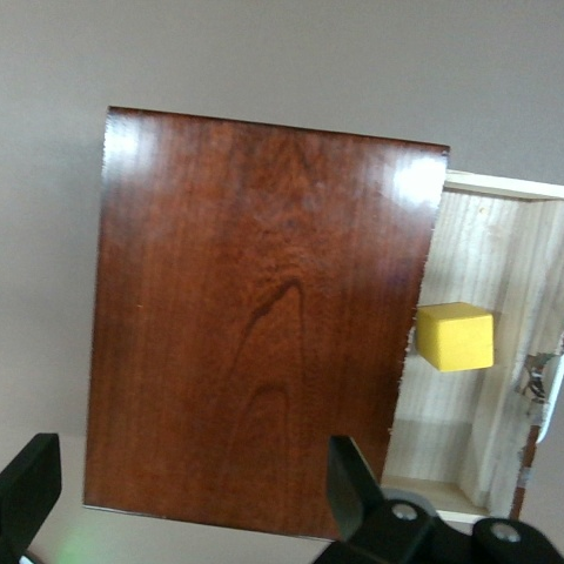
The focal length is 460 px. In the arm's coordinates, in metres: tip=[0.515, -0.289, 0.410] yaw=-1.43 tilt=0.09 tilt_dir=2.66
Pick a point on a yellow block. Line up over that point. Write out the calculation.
Yellow block: pixel (455, 331)
Going straight down, the gripper lands at: (222, 323)
Offset right in the image ≈ 0.203 m
Offset up in the image ≈ -0.019 m
Image right, in the arm's axes = (cos(yaw), sin(yaw)) = (cos(-1.43), sin(-1.43)) = (0.140, -0.990)
Image up, in the arm's axes = (-sin(yaw), cos(yaw)) = (0.990, 0.140)
Move = offset right × image right + offset up × image up = 0.203 × (0.140, -0.990) + (-0.019) × (0.990, 0.140) = (0.010, -0.204) m
Target = tip + move = (0.515, -0.289) + (0.010, -0.204) = (0.525, -0.493) m
Length of the move = √(0.010² + (-0.204)²) = 0.204 m
Lined up to begin with (within 0.02 m)? 0.204 ≥ 0.02, so no
